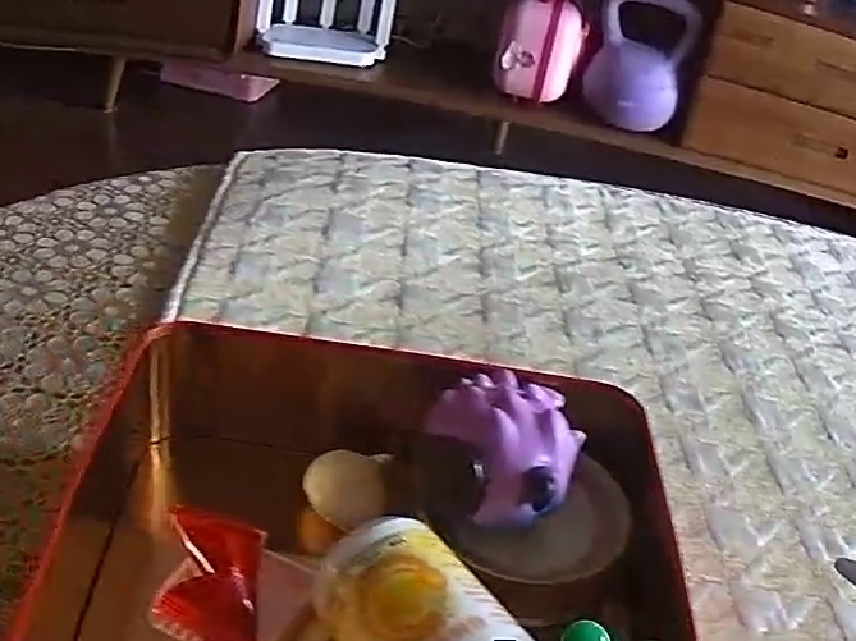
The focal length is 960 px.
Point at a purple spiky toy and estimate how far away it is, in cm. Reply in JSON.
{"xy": [521, 445], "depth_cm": 30.0}
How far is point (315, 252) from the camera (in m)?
0.486
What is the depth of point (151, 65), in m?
1.797
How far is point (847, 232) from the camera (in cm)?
184.3
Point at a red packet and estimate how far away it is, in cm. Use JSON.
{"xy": [237, 601], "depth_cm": 27.8}
